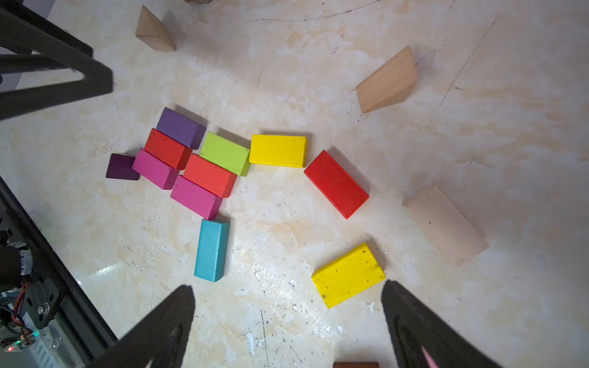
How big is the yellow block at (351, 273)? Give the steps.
True span ≈ 6.1 cm
Endpoints: (318, 292), (376, 260)
Span in the image = √((376 - 318)² + (292 - 260)²) = 66 px
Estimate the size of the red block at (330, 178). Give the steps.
True span ≈ 6.0 cm
Endpoints: (313, 161), (358, 207)
Span in the image = √((358 - 313)² + (207 - 161)²) = 64 px
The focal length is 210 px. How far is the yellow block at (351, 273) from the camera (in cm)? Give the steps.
Distance = focal length × true span / span in the image = 210 × 6.1 / 66 = 19.4 cm
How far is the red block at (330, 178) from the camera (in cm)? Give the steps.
Distance = focal length × true span / span in the image = 210 × 6.0 / 64 = 19.7 cm
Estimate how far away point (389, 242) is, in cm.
19.8
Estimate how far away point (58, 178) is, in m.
0.34
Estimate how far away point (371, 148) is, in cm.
20.9
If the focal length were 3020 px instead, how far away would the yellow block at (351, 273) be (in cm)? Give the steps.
Distance = focal length × true span / span in the image = 3020 × 6.1 / 66 = 279.1 cm
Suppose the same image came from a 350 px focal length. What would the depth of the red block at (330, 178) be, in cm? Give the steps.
Distance = focal length × true span / span in the image = 350 × 6.0 / 64 = 32.8 cm
